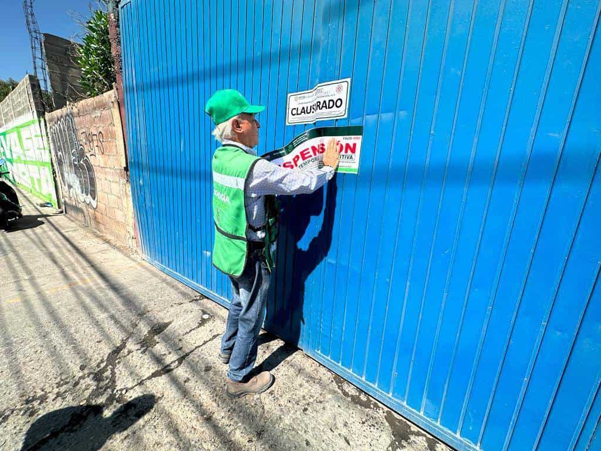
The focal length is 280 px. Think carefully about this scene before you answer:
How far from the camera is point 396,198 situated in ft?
5.48

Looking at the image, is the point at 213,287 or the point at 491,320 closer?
the point at 491,320

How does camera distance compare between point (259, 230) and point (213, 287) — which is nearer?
point (259, 230)

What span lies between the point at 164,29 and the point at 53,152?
6170 mm

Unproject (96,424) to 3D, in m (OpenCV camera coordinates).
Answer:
(-1.29, 1.26, 1.75)

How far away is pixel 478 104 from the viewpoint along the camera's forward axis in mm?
1341

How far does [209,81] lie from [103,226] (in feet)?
14.8

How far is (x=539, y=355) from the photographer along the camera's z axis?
4.42 feet

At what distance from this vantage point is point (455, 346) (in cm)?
158

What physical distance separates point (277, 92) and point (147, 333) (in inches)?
97.2

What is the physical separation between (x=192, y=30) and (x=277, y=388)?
3340 millimetres

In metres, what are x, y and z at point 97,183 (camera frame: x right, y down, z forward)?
(-3.86, -0.80, 5.26)

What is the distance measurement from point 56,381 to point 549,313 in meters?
3.17

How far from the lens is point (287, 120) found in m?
2.11

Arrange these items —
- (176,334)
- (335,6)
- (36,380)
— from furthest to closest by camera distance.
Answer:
(176,334) > (36,380) > (335,6)

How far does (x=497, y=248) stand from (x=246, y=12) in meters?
2.49

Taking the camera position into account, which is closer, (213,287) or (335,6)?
(335,6)

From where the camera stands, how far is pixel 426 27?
1430mm

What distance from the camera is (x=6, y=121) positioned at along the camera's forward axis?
10195mm

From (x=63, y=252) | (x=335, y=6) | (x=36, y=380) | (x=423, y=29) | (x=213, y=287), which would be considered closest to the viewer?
(x=423, y=29)

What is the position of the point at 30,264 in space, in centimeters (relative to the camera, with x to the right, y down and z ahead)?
(-410, 59, 419)

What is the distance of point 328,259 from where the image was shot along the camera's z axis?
2082mm

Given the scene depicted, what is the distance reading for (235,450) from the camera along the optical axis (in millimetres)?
1631
